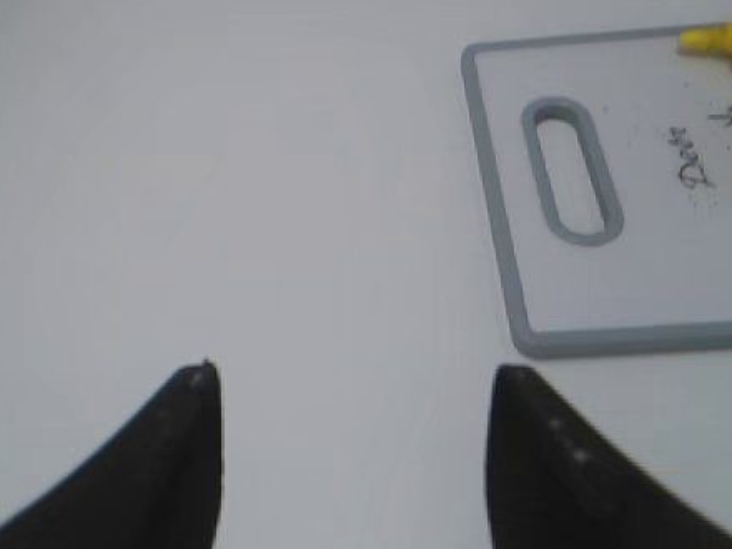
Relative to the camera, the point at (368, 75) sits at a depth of 52 cm.
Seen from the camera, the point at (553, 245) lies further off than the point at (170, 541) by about 33 cm.
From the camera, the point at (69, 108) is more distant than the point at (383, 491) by 17 cm.
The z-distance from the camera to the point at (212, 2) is 59 cm.
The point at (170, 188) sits 47 cm from the camera.
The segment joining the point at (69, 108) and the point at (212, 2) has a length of 14 cm.
